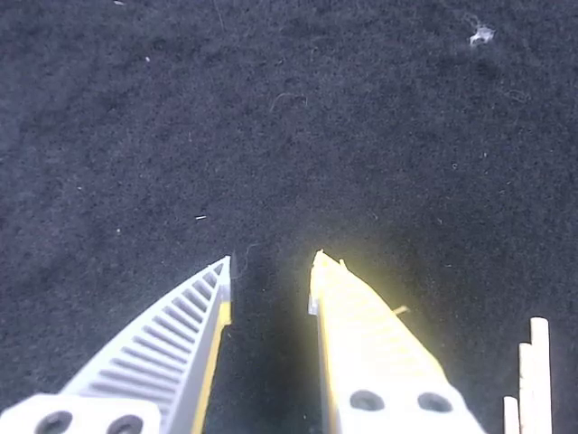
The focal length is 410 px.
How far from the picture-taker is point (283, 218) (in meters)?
0.142

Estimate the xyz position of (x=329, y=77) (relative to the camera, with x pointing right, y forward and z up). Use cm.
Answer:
(1.8, 14.4, 4.7)

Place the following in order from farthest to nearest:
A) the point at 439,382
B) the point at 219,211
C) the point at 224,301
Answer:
the point at 219,211 → the point at 224,301 → the point at 439,382

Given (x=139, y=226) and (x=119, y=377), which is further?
(x=139, y=226)

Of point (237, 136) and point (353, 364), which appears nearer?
point (353, 364)

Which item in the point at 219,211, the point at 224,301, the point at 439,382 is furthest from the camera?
the point at 219,211

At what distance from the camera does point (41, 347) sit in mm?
129

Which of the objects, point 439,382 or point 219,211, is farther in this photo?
point 219,211

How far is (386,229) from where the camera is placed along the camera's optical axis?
0.487 ft

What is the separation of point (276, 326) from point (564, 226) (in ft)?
0.393

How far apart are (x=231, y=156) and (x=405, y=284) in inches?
3.04

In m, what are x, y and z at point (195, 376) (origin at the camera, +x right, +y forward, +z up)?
(-0.018, 0.090, -0.036)

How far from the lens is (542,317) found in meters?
0.161

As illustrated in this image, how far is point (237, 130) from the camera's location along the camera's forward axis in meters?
0.139

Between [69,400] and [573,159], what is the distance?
0.186 meters

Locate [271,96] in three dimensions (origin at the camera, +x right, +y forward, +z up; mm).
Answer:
(-2, 141, 40)

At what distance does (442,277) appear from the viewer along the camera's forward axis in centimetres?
15.3

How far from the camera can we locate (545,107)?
0.525 ft

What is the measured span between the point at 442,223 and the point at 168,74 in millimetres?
110

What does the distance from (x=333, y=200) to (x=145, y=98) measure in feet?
0.234

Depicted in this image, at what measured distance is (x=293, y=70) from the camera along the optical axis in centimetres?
14.2

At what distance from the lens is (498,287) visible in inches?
6.18

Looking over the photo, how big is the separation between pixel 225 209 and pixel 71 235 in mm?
49
